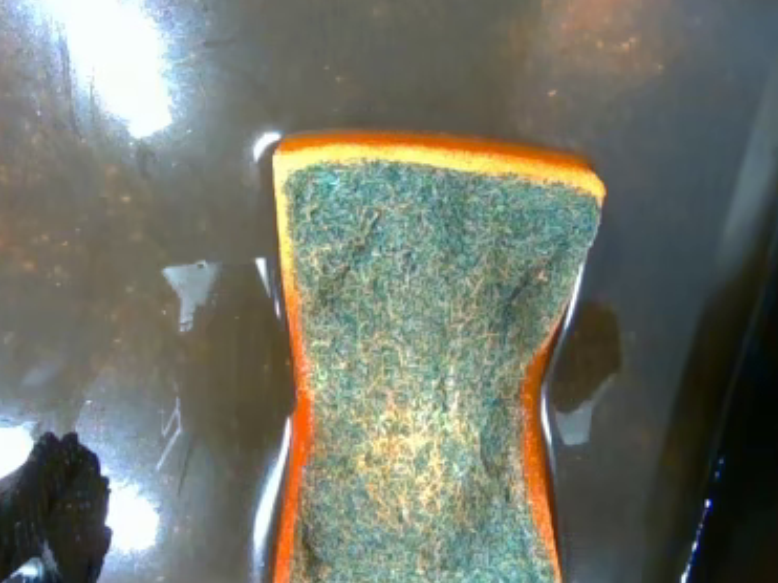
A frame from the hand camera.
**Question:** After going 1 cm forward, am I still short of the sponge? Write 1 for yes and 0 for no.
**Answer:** 1

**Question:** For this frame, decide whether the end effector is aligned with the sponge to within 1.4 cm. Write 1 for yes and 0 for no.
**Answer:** 0

